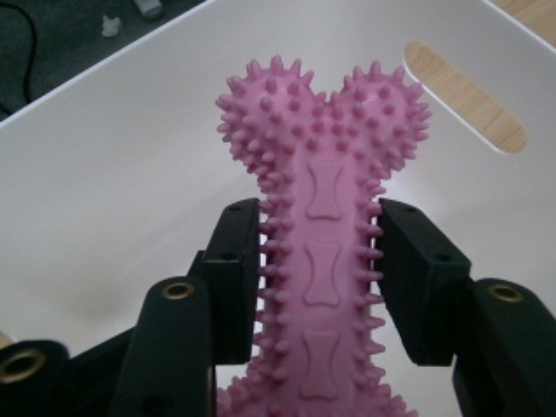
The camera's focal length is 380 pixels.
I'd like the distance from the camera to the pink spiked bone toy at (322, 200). About 9.0cm.
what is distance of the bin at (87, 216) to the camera 21.5cm, roughly.
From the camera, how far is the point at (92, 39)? It's 126.1cm away.
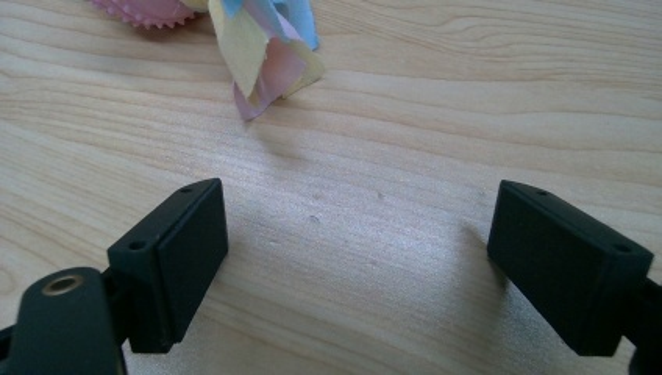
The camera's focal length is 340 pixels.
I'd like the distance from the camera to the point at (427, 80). About 13.1cm.
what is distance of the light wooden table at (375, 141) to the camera 11.8cm, roughly.
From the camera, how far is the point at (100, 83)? It's 13.0cm away.
